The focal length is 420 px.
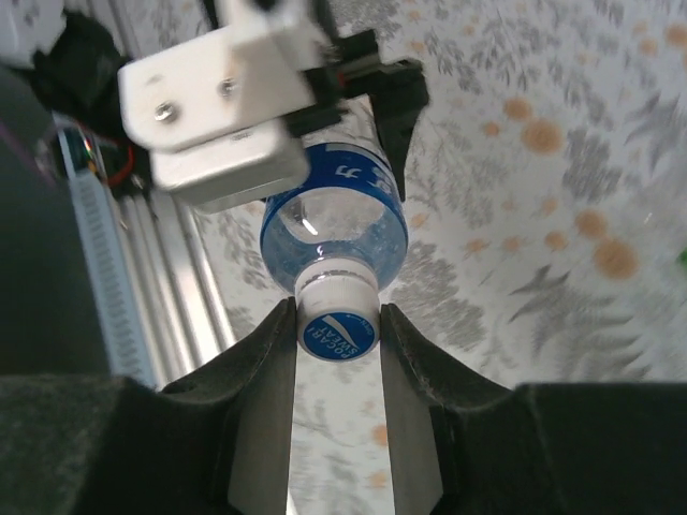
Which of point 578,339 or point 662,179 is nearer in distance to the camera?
point 578,339

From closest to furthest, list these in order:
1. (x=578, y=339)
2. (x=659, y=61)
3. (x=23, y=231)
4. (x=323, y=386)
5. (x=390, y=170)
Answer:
(x=323, y=386) < (x=390, y=170) < (x=578, y=339) < (x=659, y=61) < (x=23, y=231)

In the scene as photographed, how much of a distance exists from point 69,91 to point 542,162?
47.2cm

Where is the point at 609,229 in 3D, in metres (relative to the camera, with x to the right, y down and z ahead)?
(0.261, -0.027, 0.414)

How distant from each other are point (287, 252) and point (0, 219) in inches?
19.89

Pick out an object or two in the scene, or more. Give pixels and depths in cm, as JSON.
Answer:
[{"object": "white cap", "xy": [337, 335], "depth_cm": 13.7}, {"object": "blue-label bottle", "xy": [337, 230], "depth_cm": 16.9}]

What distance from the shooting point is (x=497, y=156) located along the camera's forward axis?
1.473 ft

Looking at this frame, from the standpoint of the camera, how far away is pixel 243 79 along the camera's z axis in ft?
0.35

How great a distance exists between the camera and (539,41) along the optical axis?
0.48 metres

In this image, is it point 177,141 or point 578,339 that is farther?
point 578,339

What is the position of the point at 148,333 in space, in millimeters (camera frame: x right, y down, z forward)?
(-205, 81, 438)

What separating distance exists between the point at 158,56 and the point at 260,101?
0.130 feet

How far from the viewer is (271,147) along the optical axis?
0.383 feet

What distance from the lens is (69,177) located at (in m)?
0.50

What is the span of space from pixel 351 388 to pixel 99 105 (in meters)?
0.38

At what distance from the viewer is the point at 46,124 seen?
1.746 ft

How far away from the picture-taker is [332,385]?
395 mm

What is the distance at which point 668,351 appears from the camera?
0.38 m
